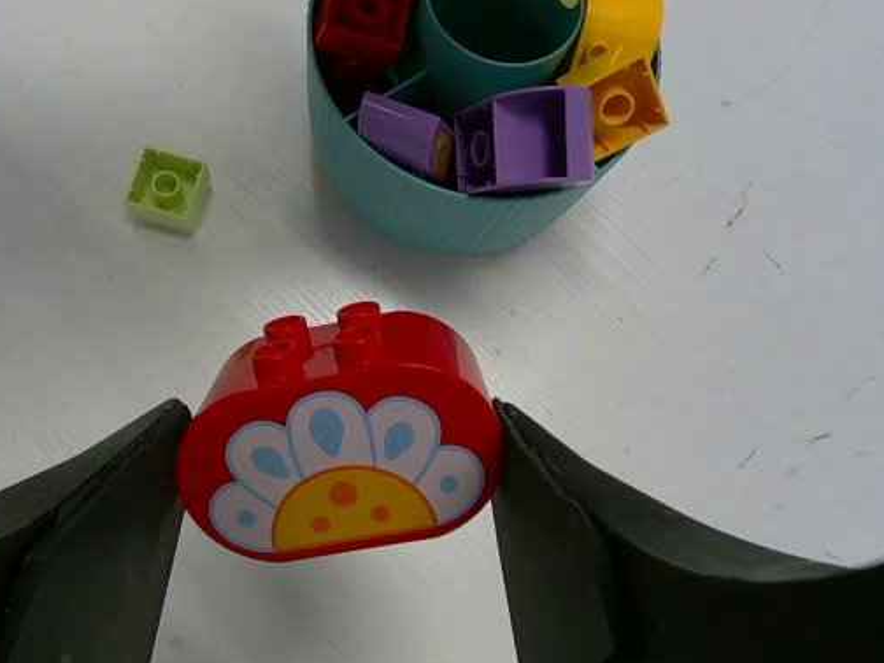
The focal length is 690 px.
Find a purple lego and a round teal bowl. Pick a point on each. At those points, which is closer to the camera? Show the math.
Purple lego: at (523, 139), depth ≈ 24.0 cm
Round teal bowl: at (434, 218), depth ≈ 29.1 cm
Comparison: 24.0 < 29.1
Closer to the camera: purple lego
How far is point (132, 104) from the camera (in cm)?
36.0
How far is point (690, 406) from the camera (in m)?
0.356
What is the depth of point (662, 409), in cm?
35.4
